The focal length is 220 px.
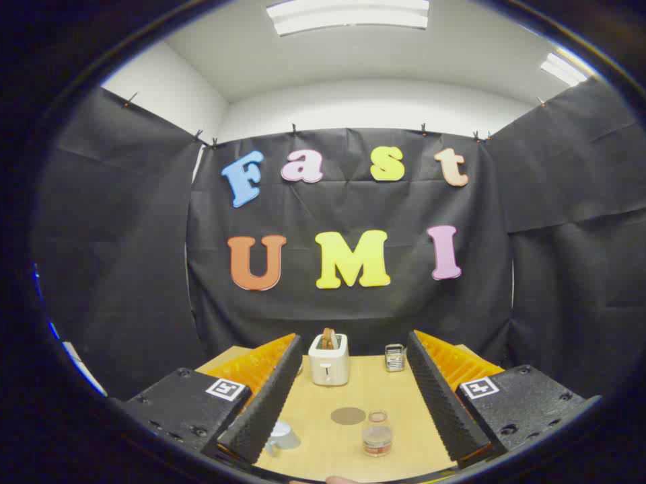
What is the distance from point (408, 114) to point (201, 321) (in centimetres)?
201.2

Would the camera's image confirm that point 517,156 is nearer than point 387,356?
No

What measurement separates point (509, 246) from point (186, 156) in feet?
6.639

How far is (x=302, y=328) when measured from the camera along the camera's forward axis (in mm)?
969

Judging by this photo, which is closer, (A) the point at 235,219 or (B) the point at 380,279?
(B) the point at 380,279

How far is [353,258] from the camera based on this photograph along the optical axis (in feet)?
3.317

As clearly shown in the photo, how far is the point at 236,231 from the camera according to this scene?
1126 mm

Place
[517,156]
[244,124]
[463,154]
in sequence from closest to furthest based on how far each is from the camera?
[517,156], [463,154], [244,124]

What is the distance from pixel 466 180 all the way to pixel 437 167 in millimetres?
194

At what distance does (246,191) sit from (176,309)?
83.7 cm

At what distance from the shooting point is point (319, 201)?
1095 millimetres

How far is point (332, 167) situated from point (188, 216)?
88.9 cm

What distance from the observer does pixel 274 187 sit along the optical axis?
1.145 meters

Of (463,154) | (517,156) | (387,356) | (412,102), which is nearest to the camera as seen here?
(387,356)

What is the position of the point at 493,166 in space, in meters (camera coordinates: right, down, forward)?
(1.026, -0.562, 0.984)

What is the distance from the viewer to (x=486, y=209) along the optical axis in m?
0.967

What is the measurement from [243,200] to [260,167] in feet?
0.799

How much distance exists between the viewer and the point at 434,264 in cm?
95.0

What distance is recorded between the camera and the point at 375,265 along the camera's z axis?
990 mm

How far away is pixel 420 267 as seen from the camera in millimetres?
956

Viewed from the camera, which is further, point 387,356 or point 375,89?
point 375,89

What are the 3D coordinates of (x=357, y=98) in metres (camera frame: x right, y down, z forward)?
(0.217, -1.289, 1.355)

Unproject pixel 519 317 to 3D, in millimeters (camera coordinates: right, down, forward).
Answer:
(1040, 468, 764)
